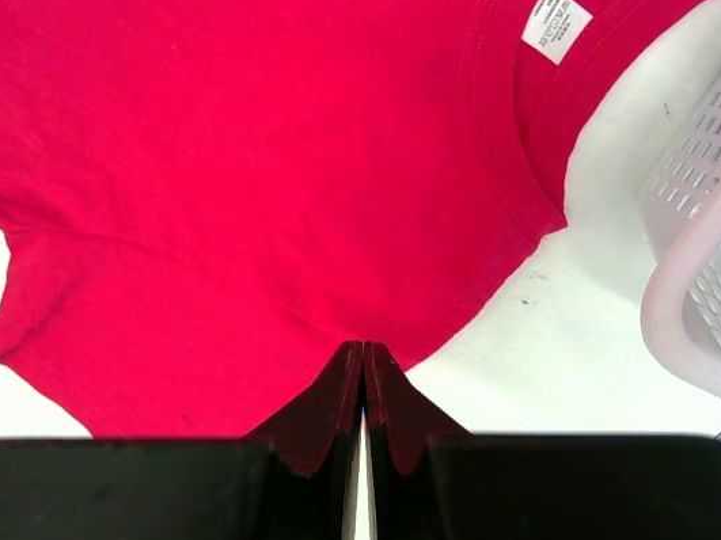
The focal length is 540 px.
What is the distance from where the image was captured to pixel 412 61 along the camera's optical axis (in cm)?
24.4

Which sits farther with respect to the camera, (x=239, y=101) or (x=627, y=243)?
(x=627, y=243)

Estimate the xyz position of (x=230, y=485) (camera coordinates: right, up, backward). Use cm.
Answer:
(-0.8, -1.3, -3.1)

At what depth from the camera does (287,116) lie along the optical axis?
25.4cm

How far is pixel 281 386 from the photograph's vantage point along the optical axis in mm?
325

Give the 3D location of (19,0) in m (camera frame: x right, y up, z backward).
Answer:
(-0.149, 0.118, -0.232)

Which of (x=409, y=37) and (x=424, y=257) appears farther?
(x=424, y=257)

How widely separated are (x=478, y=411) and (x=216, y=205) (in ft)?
0.665

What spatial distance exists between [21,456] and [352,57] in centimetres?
23.7

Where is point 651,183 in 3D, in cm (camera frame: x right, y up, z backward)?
(14.2, 4.2, -25.9)

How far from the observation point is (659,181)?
24.8 cm

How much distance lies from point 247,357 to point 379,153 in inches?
5.60

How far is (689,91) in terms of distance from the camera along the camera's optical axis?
252 mm

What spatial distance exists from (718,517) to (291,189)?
252mm

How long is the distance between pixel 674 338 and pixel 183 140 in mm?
227

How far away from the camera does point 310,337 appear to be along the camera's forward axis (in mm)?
309

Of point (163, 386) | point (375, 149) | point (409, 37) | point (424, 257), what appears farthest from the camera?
point (163, 386)

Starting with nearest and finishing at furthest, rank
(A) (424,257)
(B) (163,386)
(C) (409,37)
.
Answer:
(C) (409,37), (A) (424,257), (B) (163,386)

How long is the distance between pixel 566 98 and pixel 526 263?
88 mm

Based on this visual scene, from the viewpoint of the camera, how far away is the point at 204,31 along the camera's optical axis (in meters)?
0.238

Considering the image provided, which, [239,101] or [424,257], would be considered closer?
[239,101]

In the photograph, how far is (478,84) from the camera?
0.814 feet

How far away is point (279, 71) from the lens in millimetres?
246
